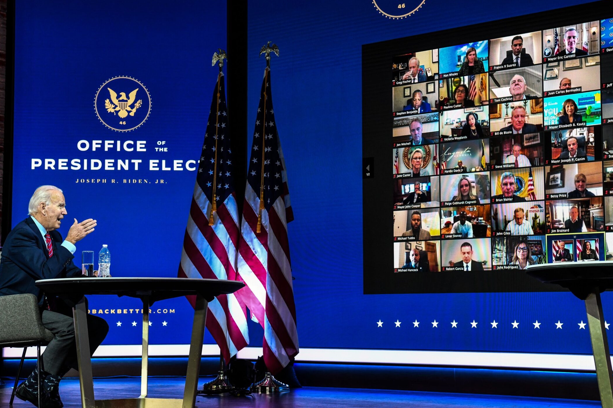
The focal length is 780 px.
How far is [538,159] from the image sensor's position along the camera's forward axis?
5471mm

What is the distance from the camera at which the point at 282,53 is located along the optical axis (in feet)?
22.0

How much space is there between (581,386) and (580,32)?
240 centimetres

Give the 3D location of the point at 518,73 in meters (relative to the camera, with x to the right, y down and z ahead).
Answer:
(1.51, -0.94, 5.61)

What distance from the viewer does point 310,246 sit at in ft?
21.1

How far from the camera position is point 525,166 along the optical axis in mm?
5516

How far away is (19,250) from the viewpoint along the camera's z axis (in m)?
4.49

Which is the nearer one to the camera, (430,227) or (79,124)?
(430,227)

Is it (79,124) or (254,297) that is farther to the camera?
(79,124)

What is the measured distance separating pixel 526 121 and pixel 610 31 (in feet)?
2.64

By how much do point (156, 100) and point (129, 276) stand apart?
164cm

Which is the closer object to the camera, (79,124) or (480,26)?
(480,26)

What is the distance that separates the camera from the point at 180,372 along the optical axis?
22.5 feet

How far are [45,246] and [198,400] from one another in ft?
4.71

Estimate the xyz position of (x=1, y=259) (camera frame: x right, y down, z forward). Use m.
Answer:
(-1.81, 0.33, 4.58)

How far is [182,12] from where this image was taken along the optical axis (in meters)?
7.13

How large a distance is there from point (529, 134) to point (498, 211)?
58cm

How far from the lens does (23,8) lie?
6967 millimetres

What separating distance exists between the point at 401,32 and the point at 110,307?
11.2ft

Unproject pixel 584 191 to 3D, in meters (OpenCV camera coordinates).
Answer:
(1.87, -0.08, 5.29)

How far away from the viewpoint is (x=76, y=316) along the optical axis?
4.20 meters
